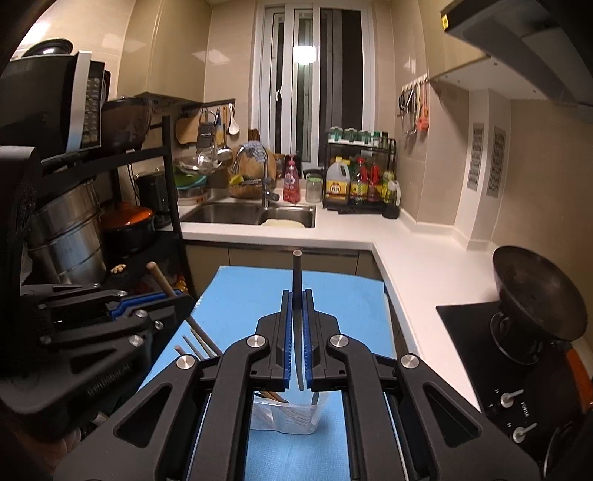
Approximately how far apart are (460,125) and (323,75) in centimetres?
88.5

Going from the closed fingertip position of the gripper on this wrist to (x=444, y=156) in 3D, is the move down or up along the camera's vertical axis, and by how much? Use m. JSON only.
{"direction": "up", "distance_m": 0.403}

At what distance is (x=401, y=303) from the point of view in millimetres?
520

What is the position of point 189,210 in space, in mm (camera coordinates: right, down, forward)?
(-600, -179, 1171)

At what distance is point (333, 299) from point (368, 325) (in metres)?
0.127

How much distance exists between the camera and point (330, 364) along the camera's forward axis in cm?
7.0

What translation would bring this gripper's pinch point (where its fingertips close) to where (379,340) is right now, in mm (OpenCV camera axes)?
(194, 195, 342)

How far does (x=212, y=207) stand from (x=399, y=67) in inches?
55.87

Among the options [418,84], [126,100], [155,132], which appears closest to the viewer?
[126,100]

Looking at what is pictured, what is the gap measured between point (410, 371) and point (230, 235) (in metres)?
0.893

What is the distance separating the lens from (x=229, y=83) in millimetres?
1121

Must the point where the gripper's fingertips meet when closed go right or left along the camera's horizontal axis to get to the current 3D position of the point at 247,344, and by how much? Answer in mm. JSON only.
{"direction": "left", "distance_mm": 19}

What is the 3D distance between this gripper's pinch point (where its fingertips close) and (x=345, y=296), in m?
0.518

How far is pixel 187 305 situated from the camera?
14.5 cm

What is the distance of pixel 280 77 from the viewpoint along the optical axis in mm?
1186

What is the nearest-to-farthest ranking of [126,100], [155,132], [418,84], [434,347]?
[434,347]
[126,100]
[418,84]
[155,132]

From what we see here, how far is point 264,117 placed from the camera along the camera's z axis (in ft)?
4.314

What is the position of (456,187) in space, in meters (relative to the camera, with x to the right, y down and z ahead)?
(0.718, -0.246, 0.814)

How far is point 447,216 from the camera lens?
878mm

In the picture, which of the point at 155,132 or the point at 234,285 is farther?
the point at 155,132

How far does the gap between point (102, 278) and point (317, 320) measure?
0.767 meters

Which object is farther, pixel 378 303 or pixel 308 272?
pixel 308 272

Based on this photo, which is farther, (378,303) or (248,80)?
(248,80)

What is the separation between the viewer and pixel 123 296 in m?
0.116

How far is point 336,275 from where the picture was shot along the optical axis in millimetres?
702

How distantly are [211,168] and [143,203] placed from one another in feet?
1.515

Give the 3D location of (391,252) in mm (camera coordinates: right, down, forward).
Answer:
(345, 36, 776)
